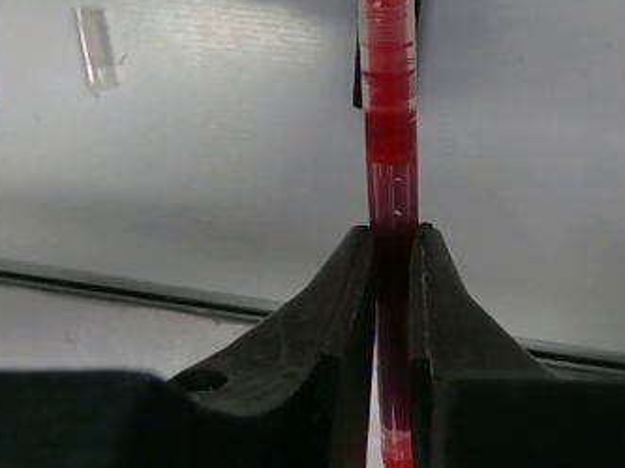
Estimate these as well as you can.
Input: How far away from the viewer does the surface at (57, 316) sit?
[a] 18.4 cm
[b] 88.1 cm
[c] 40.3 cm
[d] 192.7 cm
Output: c
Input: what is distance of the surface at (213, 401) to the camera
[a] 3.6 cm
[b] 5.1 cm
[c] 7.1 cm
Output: c
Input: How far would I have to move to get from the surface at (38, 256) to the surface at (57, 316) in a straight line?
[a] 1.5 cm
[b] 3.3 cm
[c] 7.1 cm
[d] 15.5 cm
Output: b
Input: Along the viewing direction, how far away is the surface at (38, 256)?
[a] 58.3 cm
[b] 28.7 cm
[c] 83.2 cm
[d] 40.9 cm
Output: d
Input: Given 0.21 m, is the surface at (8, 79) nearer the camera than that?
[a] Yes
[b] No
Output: b
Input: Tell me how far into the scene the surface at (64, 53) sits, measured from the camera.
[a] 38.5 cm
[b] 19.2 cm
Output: a
